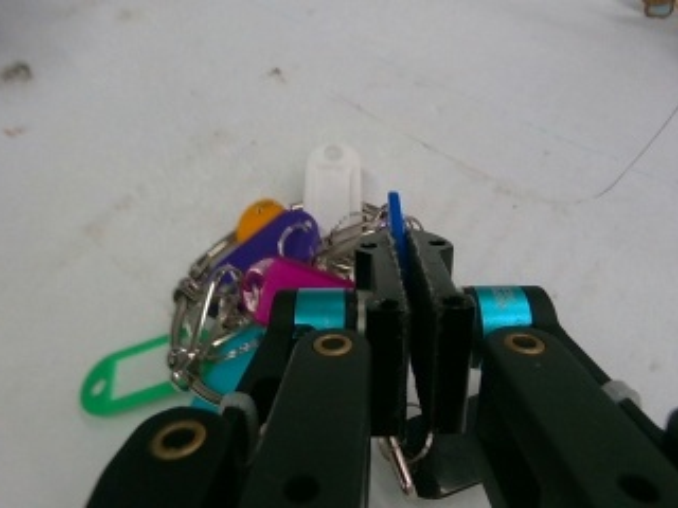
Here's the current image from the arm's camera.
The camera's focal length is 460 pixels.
The distance from the surface at x=530, y=360 to the surface at x=592, y=401 is 1 centimeter.
The distance from the surface at x=363, y=195 to the surface at x=185, y=185 is 8 centimeters.
The distance from the surface at x=653, y=413 to the surface at x=431, y=164 is 12 centimeters.
In this image, the depth of the surface at x=592, y=401 is roughly 6 centimeters.
The camera depth at the surface at x=653, y=413 is 13 centimeters.
The camera depth at the surface at x=363, y=195 is 19 centimeters.
